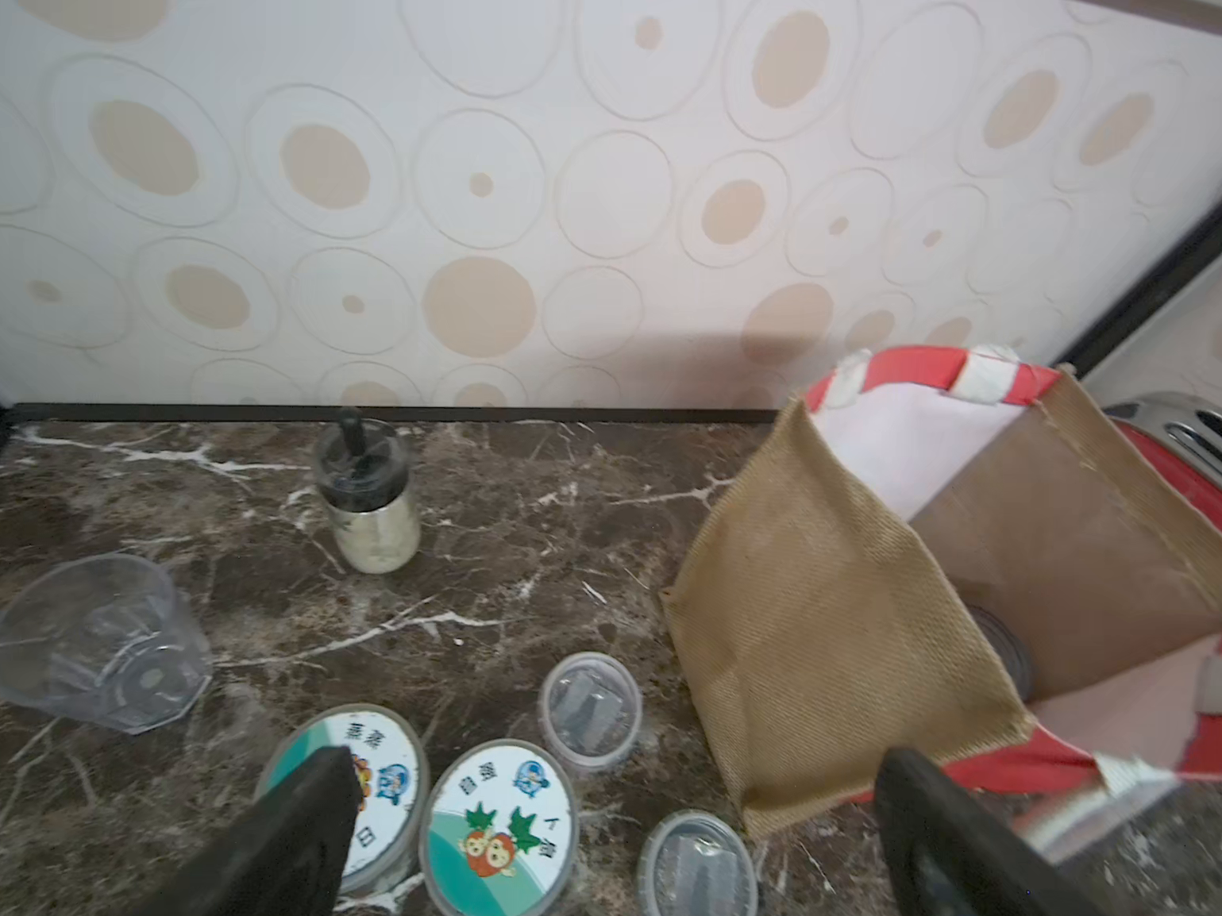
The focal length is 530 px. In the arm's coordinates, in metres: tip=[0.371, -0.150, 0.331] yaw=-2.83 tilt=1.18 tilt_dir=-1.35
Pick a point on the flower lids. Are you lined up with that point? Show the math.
Flower lids: at (500, 833)
Where the gripper would land if it went straight down: (521, 892)
Gap right in the image ≈ -0.014 m
Gap up in the image ≈ 0.023 m
Image right, in the arm's axes = (cos(yaw), sin(yaw)) = (cos(-2.83), sin(-2.83)) = (-0.952, -0.307)
Image up, in the arm's axes = (-sin(yaw), cos(yaw)) = (0.307, -0.952)
Move = gap right × image right + gap up × image up = -0.014 × (-0.952, -0.307) + 0.023 × (0.307, -0.952) = (0.020, -0.018) m
Target = tip + move = (0.371, -0.150) + (0.020, -0.018) = (0.391, -0.168) m
Distance to move = √(0.020² + (-0.018)²) = 0.027 m
Lined up (within 0.02 m)? 0.027 ≥ 0.02, so no
